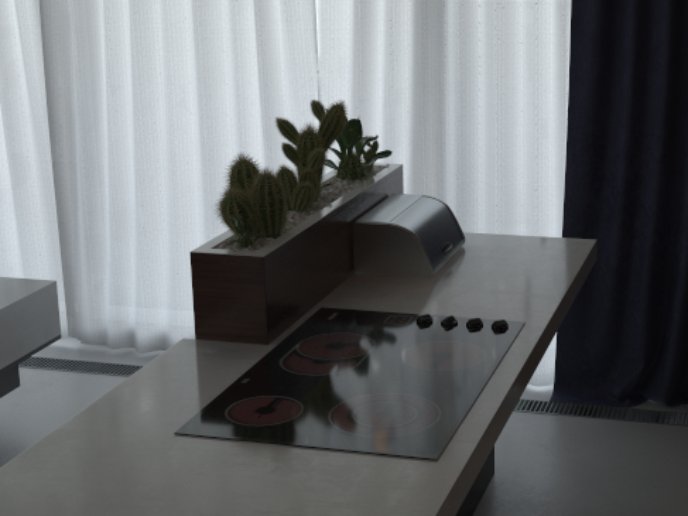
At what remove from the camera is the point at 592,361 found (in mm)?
4381

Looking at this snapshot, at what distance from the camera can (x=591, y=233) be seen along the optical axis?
14.0 ft

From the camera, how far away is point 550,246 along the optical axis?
3519 millimetres

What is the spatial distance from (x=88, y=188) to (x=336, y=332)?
7.50 feet

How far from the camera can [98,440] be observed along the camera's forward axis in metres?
2.36

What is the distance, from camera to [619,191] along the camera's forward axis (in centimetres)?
415

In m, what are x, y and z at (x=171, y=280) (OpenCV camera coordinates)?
(-0.66, 0.08, 4.91)

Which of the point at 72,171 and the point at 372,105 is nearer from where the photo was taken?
the point at 372,105

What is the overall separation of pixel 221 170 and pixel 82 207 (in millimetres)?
592

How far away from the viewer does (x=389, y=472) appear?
2161 mm

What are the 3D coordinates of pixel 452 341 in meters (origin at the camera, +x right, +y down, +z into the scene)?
(0.24, 0.19, 2.78)

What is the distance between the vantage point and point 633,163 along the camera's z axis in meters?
4.12

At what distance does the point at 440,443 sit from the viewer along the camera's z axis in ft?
7.41

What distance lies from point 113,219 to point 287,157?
73.5 inches

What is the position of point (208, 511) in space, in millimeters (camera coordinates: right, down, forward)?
(-215, 405, 2061)

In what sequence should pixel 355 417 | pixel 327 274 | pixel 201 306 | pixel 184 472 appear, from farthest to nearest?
pixel 327 274 > pixel 201 306 > pixel 355 417 > pixel 184 472

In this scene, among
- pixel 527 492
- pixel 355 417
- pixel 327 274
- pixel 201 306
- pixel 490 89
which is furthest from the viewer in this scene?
pixel 490 89

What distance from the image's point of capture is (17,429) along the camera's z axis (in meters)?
4.39

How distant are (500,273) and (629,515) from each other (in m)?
0.85

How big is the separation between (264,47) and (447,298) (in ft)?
5.67

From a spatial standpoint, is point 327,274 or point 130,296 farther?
point 130,296

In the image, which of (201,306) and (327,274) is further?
(327,274)

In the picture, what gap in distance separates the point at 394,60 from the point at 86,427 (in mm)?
2298
